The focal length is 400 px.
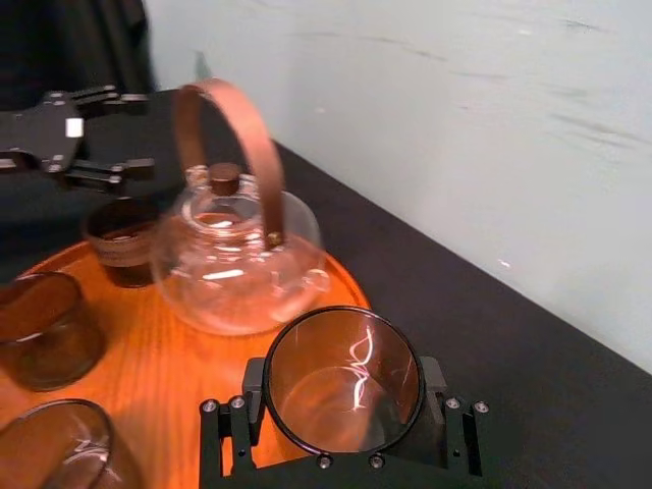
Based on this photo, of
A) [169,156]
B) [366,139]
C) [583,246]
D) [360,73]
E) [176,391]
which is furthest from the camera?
[169,156]

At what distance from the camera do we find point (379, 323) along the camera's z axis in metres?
0.186

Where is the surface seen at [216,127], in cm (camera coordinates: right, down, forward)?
(-18.7, -20.5, 66.6)

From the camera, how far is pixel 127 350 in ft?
1.042

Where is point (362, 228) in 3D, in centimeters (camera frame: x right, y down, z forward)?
(3.8, -2.5, 45.6)

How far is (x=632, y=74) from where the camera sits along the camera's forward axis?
0.260 metres

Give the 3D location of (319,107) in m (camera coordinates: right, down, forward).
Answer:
(-0.012, -0.188, 0.527)

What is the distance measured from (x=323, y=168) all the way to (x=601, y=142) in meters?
0.350

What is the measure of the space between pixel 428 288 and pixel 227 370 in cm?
19.6

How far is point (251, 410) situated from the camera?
0.508 feet

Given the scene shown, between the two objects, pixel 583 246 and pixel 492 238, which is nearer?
pixel 583 246

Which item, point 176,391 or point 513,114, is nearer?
point 176,391

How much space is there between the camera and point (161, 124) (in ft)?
2.204

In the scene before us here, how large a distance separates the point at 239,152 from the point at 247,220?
13.19 inches

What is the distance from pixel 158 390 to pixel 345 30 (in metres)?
0.404

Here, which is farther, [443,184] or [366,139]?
[366,139]

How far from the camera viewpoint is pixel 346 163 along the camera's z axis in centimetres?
52.3

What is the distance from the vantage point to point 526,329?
0.346 m

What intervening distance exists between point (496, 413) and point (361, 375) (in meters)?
0.144

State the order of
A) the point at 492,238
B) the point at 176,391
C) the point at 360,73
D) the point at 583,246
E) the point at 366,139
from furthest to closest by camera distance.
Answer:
the point at 366,139
the point at 360,73
the point at 492,238
the point at 583,246
the point at 176,391

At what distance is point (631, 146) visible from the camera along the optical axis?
274mm

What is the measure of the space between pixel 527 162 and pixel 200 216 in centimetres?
27.0

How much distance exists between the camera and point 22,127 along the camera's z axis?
316 millimetres
